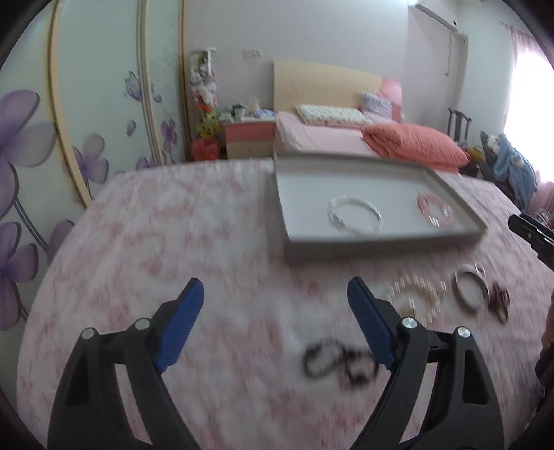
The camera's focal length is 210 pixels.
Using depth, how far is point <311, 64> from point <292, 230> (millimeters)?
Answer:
That's roughly 2128 mm.
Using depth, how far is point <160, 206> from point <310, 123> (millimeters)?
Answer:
That's roughly 1631 mm.
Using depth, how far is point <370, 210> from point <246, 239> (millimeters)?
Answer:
That's roughly 173 mm.
